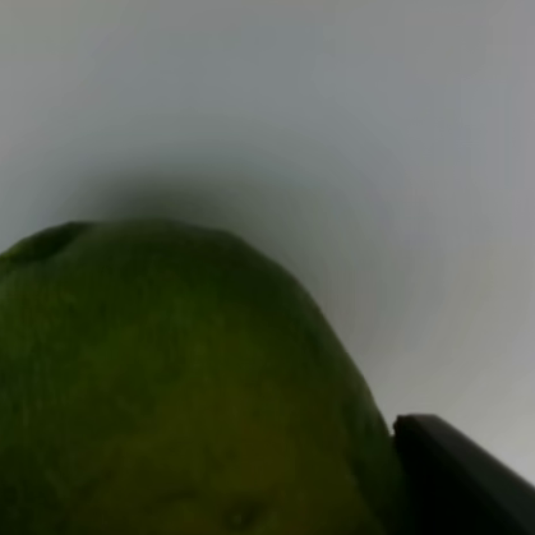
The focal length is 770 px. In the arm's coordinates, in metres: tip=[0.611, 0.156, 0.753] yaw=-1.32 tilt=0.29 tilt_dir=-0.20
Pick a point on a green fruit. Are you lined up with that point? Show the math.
Green fruit: at (166, 391)
Spot straight below the gripper: (187, 442)
Offset right in the image ~ -0.008 m
Offset up in the image ~ 0.020 m
Image right, in the arm's axes = (cos(yaw), sin(yaw)) = (cos(-1.32), sin(-1.32)) = (0.248, -0.969)
Image up, in the arm's axes = (-sin(yaw), cos(yaw)) = (0.969, 0.248)
Move = offset right * image right + offset up * image up = -0.008 * (0.248, -0.969) + 0.020 * (0.969, 0.248) = (0.017, 0.013) m
Target = tip + move = (0.611, 0.156) + (0.017, 0.013) = (0.628, 0.169) m
Length of the move = sqrt(0.017**2 + 0.013**2) = 0.021 m
Lined up (within 0.02 m)? 0.021 >= 0.02, so no
